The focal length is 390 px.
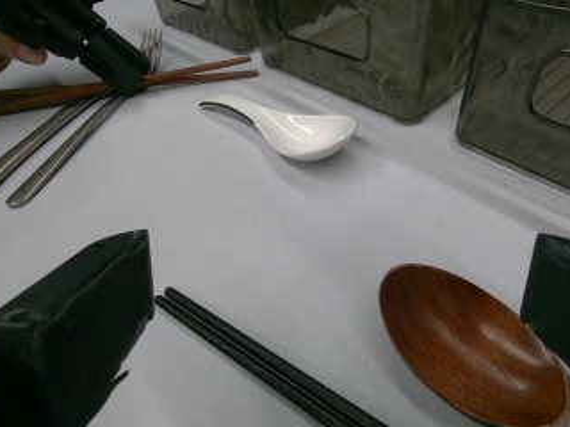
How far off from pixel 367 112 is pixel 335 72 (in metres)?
0.035

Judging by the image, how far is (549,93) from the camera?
0.220m

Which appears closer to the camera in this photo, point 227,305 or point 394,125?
point 227,305

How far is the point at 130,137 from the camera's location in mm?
270

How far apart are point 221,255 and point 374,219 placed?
0.246 feet

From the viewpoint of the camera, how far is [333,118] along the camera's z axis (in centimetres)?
21.9

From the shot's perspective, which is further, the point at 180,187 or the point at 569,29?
the point at 180,187

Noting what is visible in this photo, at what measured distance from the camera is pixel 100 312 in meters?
0.067

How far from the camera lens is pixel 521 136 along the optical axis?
0.182m

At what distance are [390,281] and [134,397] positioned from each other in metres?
0.104

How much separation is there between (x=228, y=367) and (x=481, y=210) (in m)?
0.132

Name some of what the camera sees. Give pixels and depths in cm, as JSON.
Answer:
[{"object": "white spoon", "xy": [294, 130], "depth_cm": 22.5}, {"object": "wooden spoon", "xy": [474, 347], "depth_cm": 13.0}]

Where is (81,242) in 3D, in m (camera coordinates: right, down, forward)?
(-0.106, 0.015, 0.205)

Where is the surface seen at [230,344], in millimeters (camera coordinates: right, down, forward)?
(-21, 51, 151)

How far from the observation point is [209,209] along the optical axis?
208 millimetres

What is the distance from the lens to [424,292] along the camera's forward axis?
0.139 m

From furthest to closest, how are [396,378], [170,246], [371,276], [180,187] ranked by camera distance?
1. [180,187]
2. [170,246]
3. [371,276]
4. [396,378]

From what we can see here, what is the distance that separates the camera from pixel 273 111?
0.240 m
